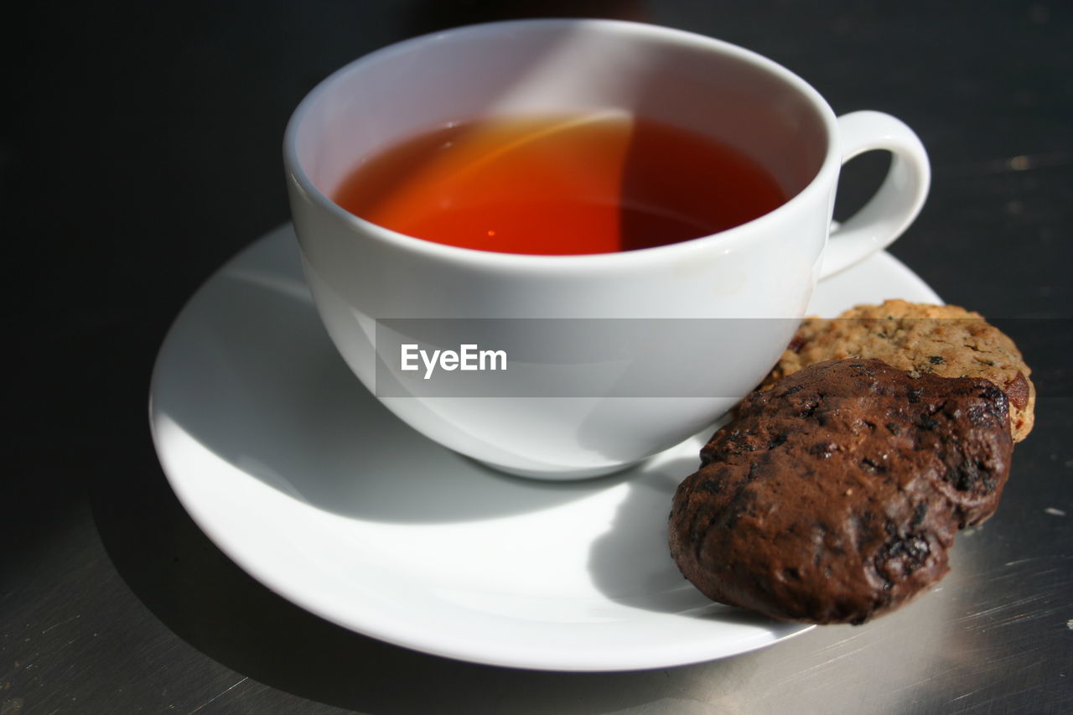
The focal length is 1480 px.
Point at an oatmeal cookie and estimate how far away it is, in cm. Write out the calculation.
Position in the image: (919, 348)
Endpoints: (798, 329), (1030, 371)
Size in the image = sqrt((1030 - 798)^2 + (371 - 329)^2) = 236 px
True size: about 4.6 cm
Distance = focal length * true size / size in the image = 1480 * 4.6 / 236 = 28.8 cm
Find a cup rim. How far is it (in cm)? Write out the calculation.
Position in the image: (567, 259)
Endpoints: (287, 164), (837, 147)
Size in the image = sqrt((837 - 287)^2 + (164 - 147)^2) = 550 px
True size: about 9.4 cm
Distance = focal length * true size / size in the image = 1480 * 9.4 / 550 = 25.3 cm
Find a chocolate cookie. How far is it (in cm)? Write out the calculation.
Position in the image: (840, 492)
Endpoints: (679, 562), (1008, 415)
Size in the image = sqrt((1008 - 679)^2 + (562 - 415)^2) = 360 px
True size: about 5.9 cm
Distance = focal length * true size / size in the image = 1480 * 5.9 / 360 = 24.3 cm
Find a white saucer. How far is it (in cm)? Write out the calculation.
Position in the image: (424, 495)
Endpoints: (150, 404), (805, 629)
Size in the image = sqrt((805 - 150)^2 + (629 - 404)^2) = 693 px
True size: about 12.9 cm
Distance = focal length * true size / size in the image = 1480 * 12.9 / 693 = 27.5 cm
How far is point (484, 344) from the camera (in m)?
0.251
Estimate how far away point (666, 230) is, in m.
0.309
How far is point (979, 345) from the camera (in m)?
0.284
